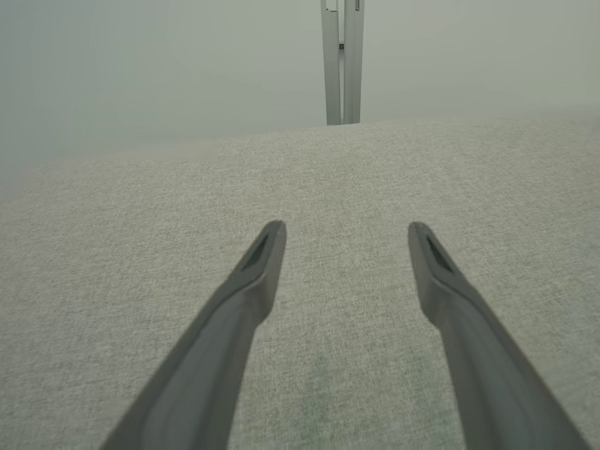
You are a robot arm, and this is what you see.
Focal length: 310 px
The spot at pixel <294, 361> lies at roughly 0.15m from the camera.
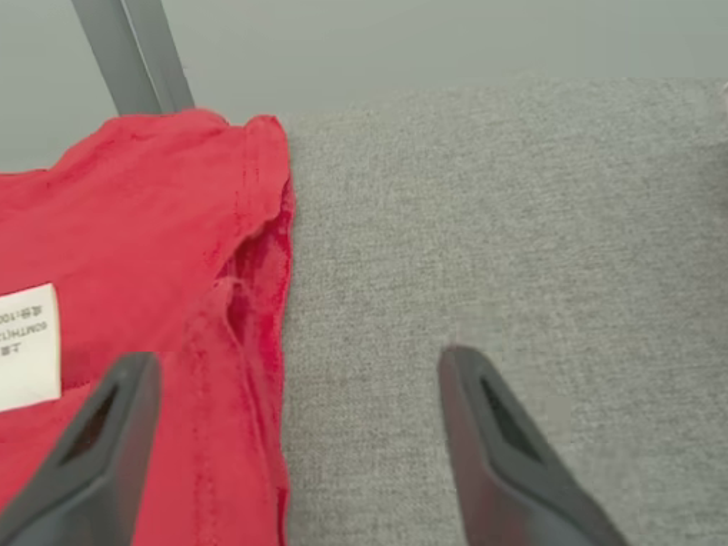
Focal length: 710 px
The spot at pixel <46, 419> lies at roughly 0.17m from the camera.
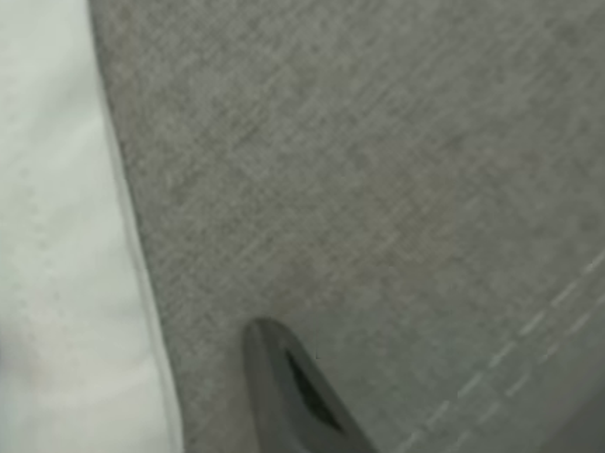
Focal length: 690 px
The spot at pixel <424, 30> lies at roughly 0.11m from the camera.
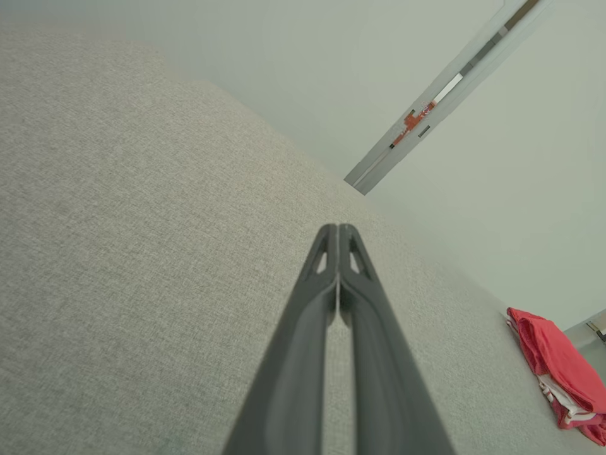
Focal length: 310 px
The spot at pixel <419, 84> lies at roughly 0.68m from the camera.
